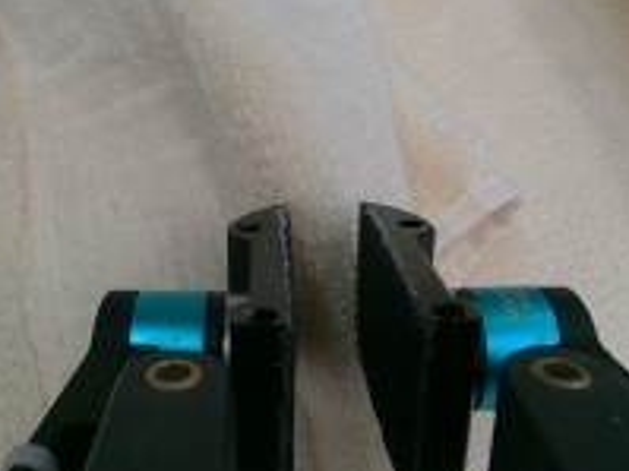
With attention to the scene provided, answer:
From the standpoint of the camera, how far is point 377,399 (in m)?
0.091

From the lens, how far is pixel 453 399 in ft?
0.253

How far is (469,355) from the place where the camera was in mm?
77

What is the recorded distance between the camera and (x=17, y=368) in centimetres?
12.3

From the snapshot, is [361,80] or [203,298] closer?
[203,298]

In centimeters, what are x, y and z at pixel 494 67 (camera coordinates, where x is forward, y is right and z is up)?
(19.6, 4.9, 4.7)

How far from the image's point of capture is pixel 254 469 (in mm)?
78

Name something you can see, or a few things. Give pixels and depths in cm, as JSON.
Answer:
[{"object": "towel", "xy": [608, 52], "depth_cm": 20.0}]

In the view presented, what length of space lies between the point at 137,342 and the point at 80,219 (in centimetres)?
6.0

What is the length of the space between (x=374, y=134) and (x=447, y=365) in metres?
0.056

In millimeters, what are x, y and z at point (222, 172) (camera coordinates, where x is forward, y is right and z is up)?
(119, -16, 11)

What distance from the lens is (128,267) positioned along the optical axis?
0.414 feet

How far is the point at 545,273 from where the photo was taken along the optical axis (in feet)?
0.550

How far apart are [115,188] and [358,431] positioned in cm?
6.5

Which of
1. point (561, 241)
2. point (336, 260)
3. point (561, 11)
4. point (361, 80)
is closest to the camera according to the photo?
point (336, 260)

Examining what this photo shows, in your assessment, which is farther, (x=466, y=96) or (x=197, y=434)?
(x=466, y=96)

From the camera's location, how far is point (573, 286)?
167 mm
